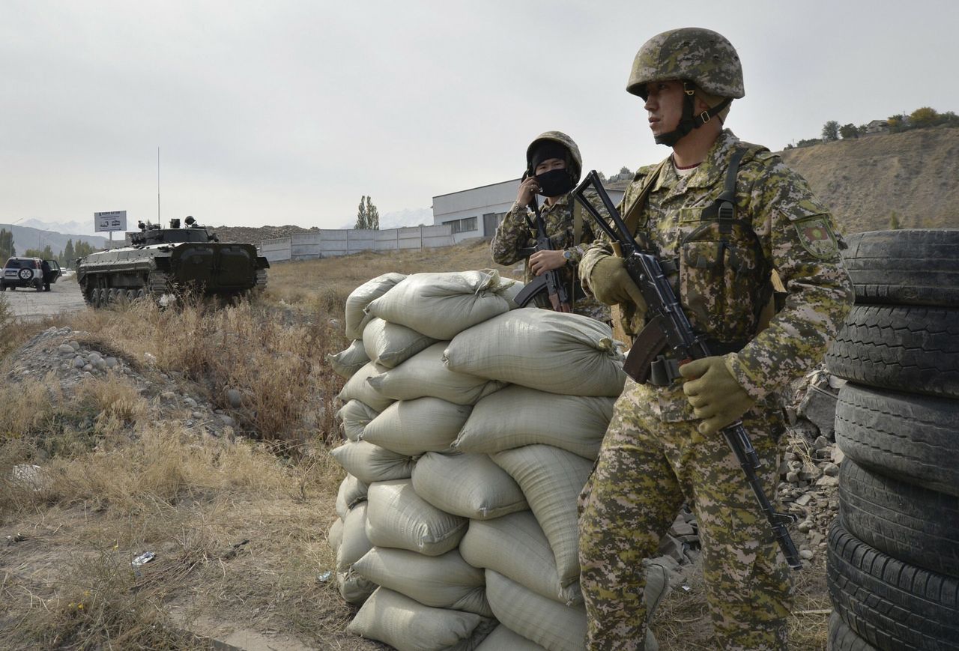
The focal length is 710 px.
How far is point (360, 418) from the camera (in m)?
3.375
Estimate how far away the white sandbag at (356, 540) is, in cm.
313.9
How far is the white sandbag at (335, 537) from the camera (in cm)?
346.5
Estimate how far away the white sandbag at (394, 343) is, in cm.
295.1
